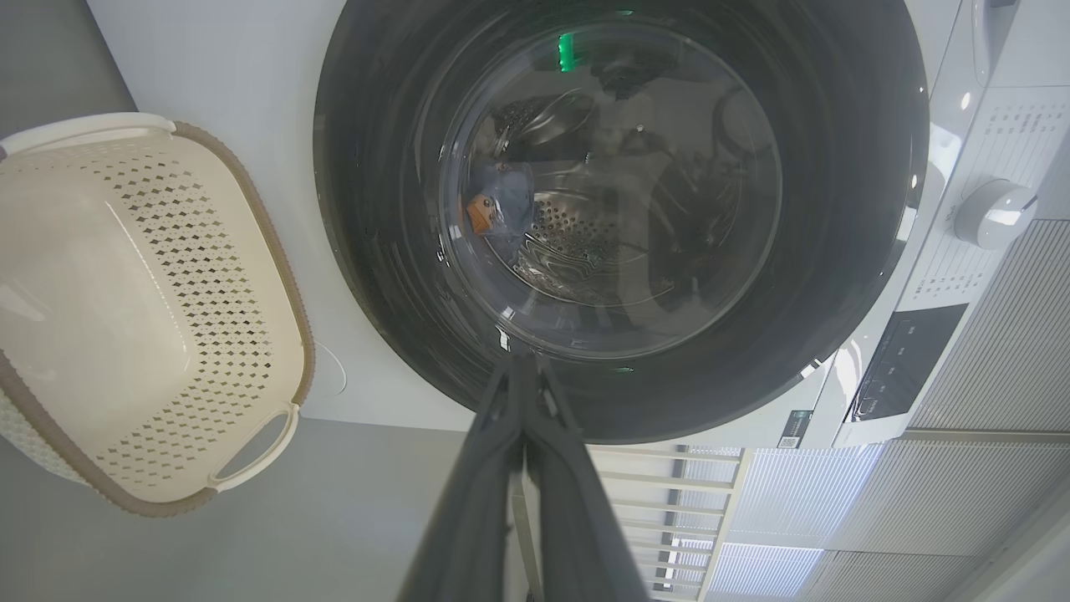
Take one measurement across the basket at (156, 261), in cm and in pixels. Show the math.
Actual size ≈ 30.5 cm
Edges: (156, 116), (156, 515)
Apparent size = 515 − 116 = 399 px
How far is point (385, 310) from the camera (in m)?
0.392
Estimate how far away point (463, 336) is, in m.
0.403
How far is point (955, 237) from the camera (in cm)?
30.6
